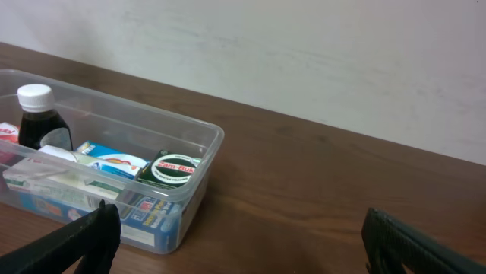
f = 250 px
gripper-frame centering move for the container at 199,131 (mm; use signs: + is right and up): [-55, -55]
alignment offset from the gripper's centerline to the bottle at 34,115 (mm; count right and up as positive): [-239, -24]
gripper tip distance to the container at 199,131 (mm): 232
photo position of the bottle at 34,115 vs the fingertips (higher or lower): higher
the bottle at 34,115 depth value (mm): 281
